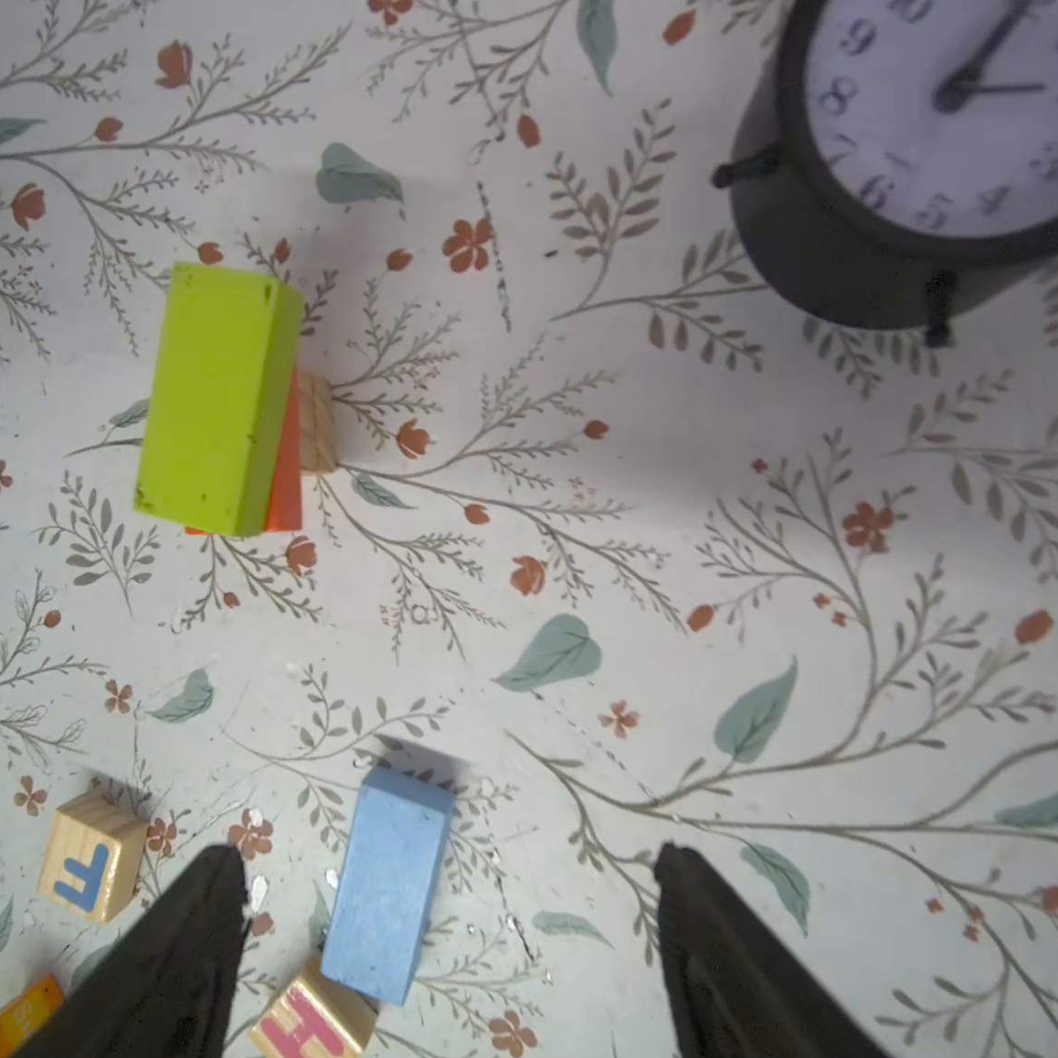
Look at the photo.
Prompt: Of the blue block seen at (x=405, y=809) and the green block seen at (x=228, y=348), which one is farther from the camera?
Response: blue block

Prompt: The green block seen at (x=228, y=348): how wide? Report lengths in cm. No need to be exact. Number only.
Response: 3

Prompt: Grasp planning: width of the blue block seen at (x=405, y=809)? Report lengths in cm. No need to be exact. Number only.
Response: 3

Prompt: What's the as-the-crow-flies distance from the green block seen at (x=228, y=348) to the blue block seen at (x=405, y=809)? Report lengths in cm. No need to be exact. Number only.
Response: 13

